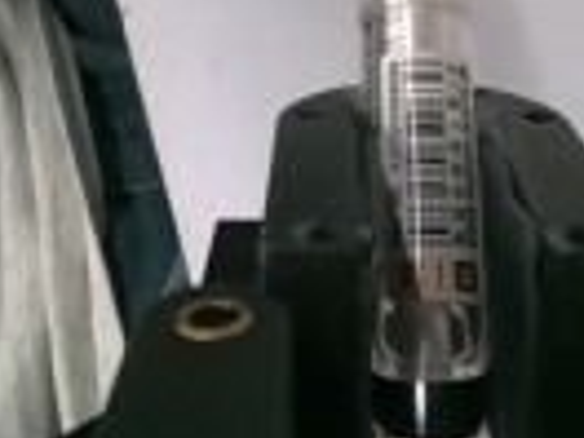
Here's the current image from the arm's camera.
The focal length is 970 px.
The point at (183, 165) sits 8 inches from the camera.
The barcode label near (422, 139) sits 3 inches from the camera.
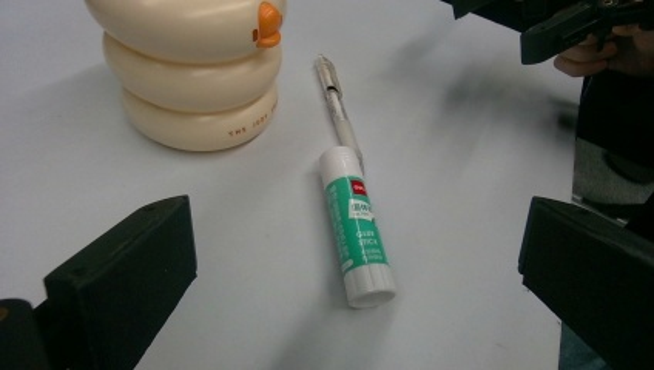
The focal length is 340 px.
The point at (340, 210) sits 8 inches from the camera.
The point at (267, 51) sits 8 inches from the camera.
